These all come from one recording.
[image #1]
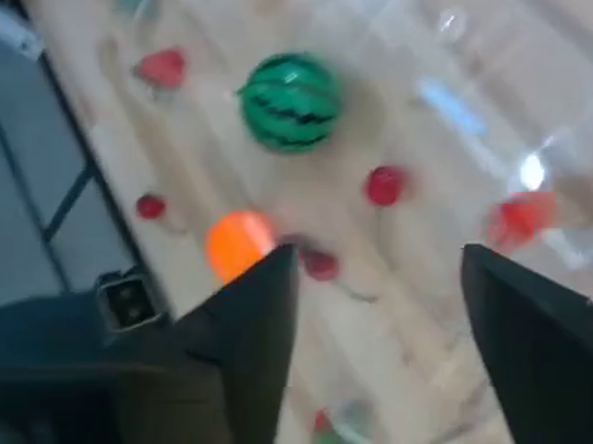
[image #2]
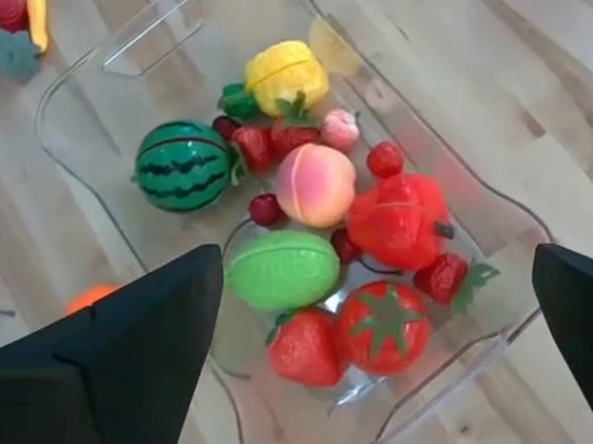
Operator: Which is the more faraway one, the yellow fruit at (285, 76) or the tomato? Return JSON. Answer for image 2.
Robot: {"result": "yellow fruit"}
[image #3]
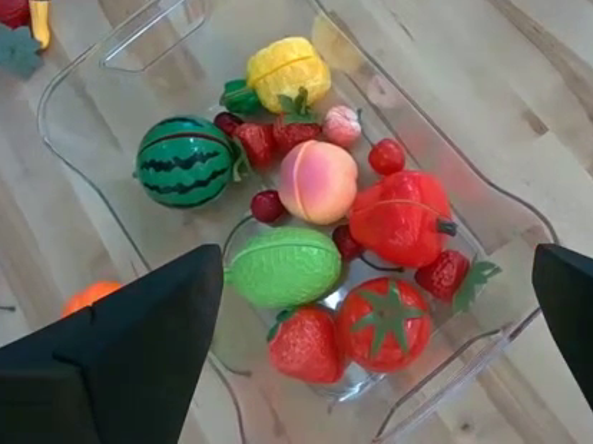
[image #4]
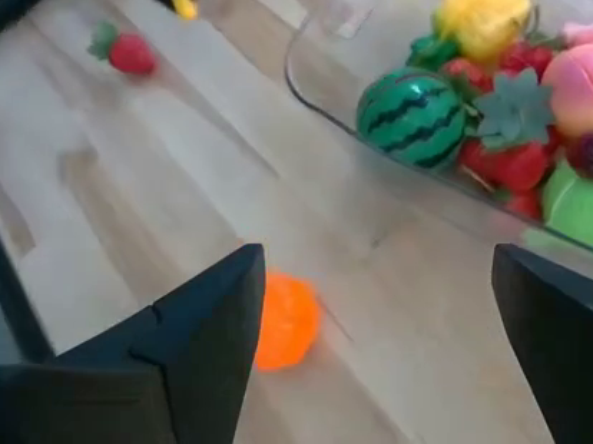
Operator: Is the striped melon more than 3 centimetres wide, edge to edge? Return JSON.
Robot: {"result": true}
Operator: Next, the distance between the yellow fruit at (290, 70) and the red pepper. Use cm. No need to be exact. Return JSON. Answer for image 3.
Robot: {"result_cm": 12}
